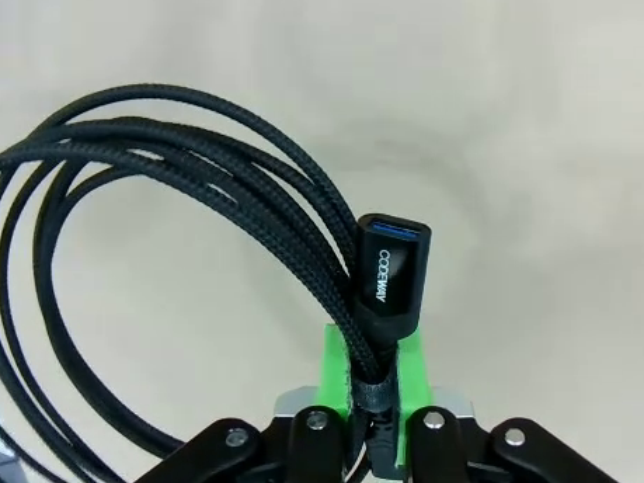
Find the depth of the point at (493, 110). (in centimetres) Write numbers in words. -> twenty-six centimetres
Is it the case that the point at (24, 40) lies farther from the camera than the point at (11, 303)? True or false? -> false
the point at (312, 252) vs the point at (608, 59), which is further away -> the point at (608, 59)
Camera-to-point at (239, 249) range, in centimetres? Write numbers in words. -> thirty centimetres
does the camera sit more than 8.3 centimetres from the point at (386, 433)
True or false? -> true
Calculate the distance from the point at (386, 433) to the point at (312, 252). (in centimetres) Write numbers in words. -> six centimetres
What distance is there between the point at (239, 249) and the point at (24, 40), in centimetres? Write numbers in words. -> twenty centimetres
What's the as-the-crow-flies distance from the point at (608, 59) to the point at (493, 110), in centimetres? Write numbers in words. -> seven centimetres
